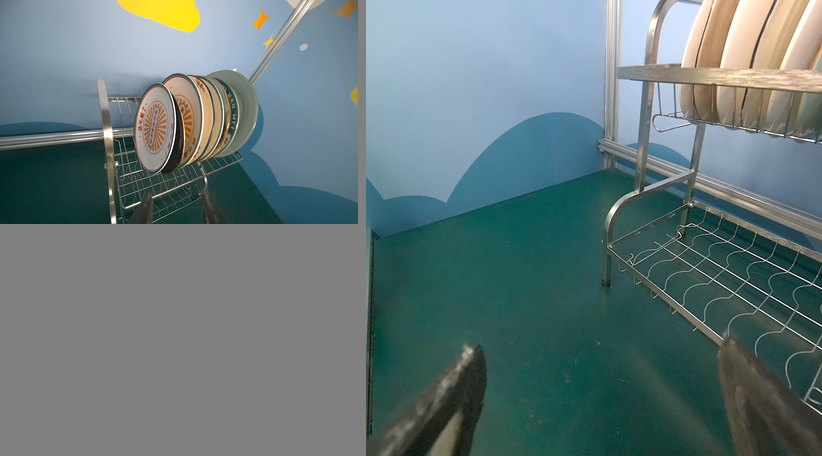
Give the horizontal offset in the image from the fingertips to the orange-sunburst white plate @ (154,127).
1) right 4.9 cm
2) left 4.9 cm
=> 2
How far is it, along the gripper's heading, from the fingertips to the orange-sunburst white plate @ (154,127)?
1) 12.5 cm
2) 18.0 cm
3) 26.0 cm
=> 2
